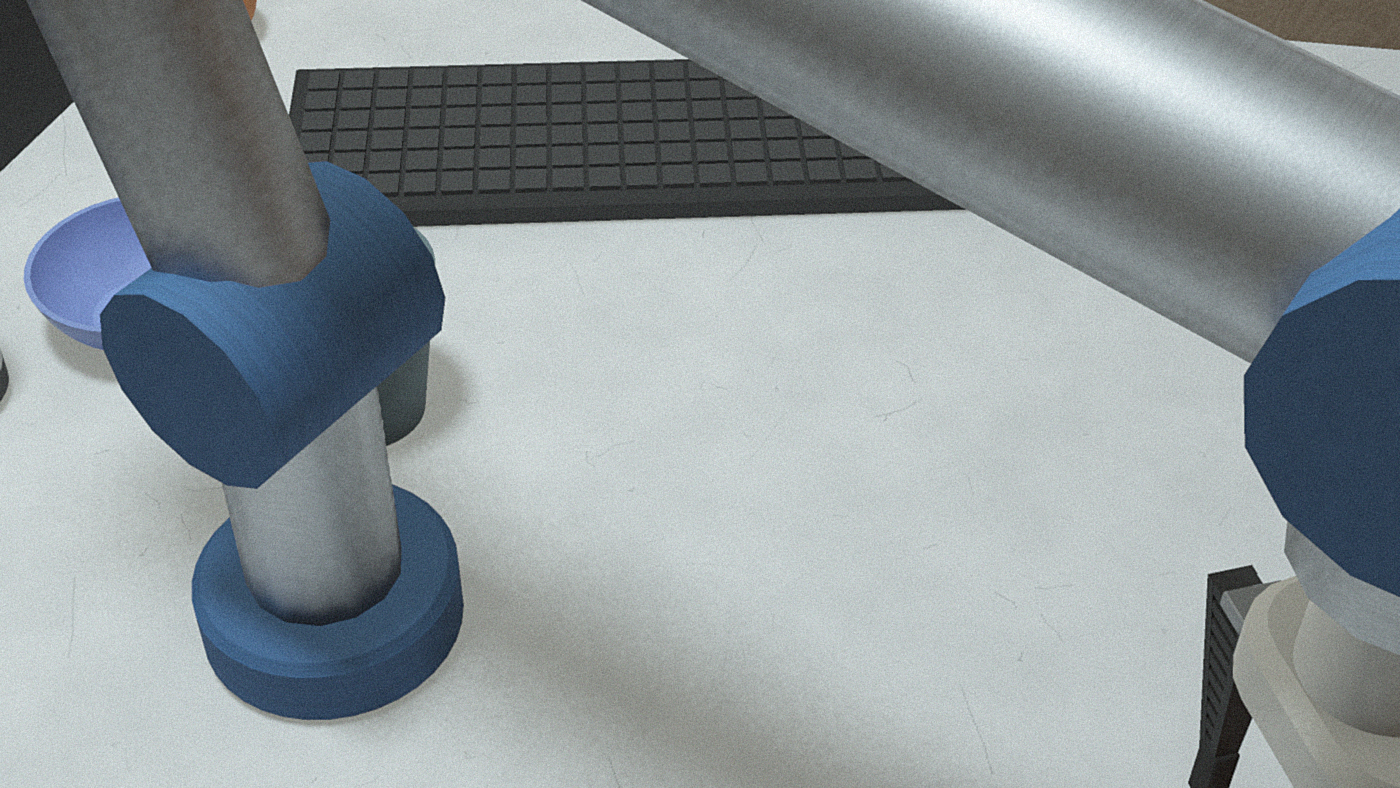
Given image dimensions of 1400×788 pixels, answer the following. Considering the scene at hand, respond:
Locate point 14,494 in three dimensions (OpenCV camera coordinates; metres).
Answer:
(-0.302, 0.044, 0.821)

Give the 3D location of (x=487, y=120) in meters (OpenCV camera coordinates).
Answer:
(-0.114, -0.147, 0.999)

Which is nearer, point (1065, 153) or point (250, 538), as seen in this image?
point (1065, 153)

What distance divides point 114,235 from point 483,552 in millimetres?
272

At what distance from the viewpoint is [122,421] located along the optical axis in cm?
85.5

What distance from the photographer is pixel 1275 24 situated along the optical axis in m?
1.27

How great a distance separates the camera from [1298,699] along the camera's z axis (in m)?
0.45

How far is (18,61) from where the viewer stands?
3.219 ft

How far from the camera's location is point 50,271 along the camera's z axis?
2.928 feet

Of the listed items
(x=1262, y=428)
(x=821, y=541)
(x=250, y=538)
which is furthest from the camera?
(x=821, y=541)

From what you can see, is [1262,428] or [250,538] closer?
[1262,428]

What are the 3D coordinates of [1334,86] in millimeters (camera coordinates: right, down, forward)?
(127, -62, 373)

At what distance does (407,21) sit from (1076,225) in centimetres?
77.6

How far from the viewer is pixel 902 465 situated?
0.84 m

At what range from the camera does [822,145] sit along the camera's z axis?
38.79 inches

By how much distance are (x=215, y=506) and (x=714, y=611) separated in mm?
226

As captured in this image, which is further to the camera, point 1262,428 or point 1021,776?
point 1021,776

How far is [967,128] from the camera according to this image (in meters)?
0.39

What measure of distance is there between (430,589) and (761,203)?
315mm

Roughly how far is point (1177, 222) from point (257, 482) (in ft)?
1.21

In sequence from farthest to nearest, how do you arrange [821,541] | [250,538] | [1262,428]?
[821,541] > [250,538] > [1262,428]

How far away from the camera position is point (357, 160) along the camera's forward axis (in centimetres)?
97.2

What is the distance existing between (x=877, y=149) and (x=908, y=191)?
559 mm
